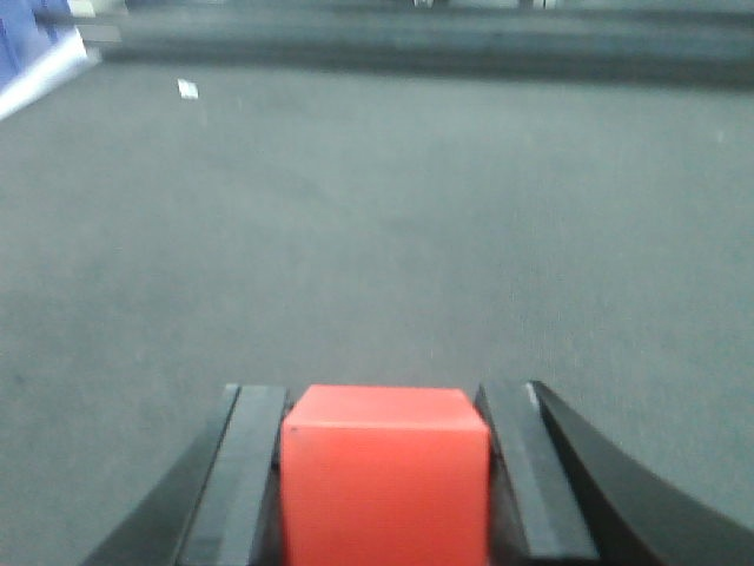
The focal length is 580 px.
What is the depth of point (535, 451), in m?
0.093
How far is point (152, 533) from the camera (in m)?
0.075
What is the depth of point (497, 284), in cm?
56.7
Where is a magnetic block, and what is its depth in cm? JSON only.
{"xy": [384, 478], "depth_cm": 9.5}
